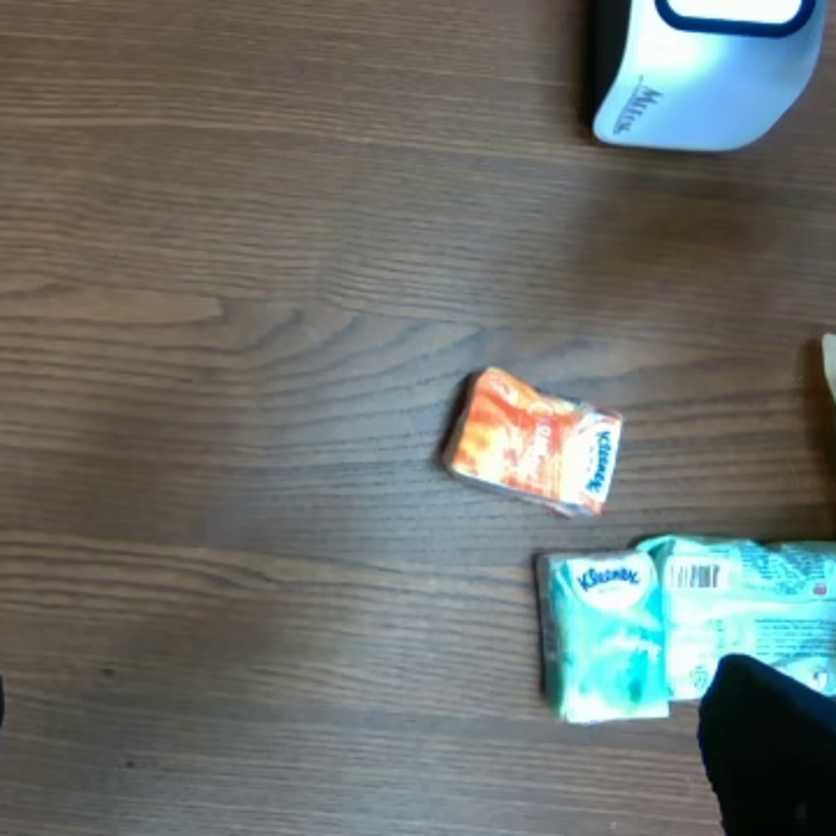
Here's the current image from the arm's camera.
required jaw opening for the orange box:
4.9 cm.
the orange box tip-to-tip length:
7.5 cm.
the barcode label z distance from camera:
35.5 cm.
